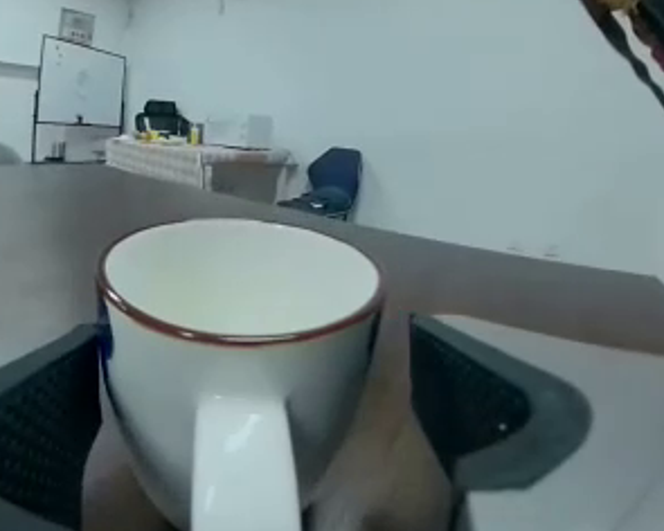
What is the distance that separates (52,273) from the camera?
0.238 m

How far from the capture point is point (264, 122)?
7.283 feet

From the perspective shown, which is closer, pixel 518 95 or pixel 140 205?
pixel 140 205

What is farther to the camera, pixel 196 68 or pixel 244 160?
pixel 196 68

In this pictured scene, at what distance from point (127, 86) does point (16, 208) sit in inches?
157.90

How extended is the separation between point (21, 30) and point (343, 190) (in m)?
3.706

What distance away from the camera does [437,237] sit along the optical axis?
229.6 centimetres

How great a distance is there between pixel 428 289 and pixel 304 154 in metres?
2.360

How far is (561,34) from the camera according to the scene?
1.603 metres

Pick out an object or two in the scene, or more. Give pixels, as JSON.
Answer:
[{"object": "cup", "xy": [237, 352]}]

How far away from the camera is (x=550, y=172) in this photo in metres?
1.907

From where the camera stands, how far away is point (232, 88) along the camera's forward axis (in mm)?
2606

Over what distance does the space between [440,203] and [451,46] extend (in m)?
1.026

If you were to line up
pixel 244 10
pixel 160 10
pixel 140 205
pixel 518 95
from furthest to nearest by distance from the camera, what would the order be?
pixel 160 10
pixel 244 10
pixel 518 95
pixel 140 205

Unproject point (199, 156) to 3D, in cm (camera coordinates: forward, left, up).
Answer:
(163.2, 69.5, 55.6)

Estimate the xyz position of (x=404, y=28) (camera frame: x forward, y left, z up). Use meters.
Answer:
(1.933, -0.559, 1.541)

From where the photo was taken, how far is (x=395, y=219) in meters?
2.378

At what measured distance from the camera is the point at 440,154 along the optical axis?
212.4 cm
